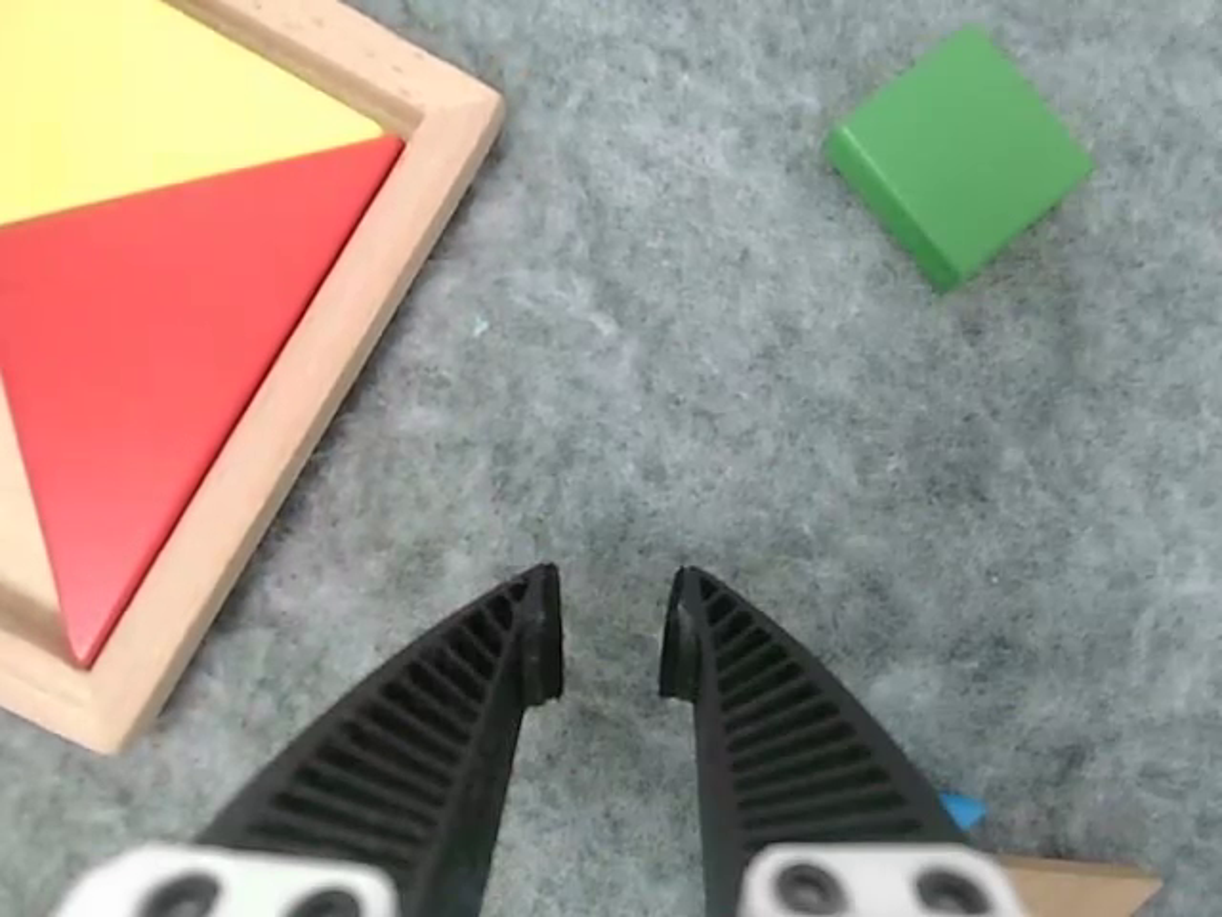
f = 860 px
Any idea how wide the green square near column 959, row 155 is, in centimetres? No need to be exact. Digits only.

4

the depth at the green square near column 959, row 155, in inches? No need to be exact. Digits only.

6

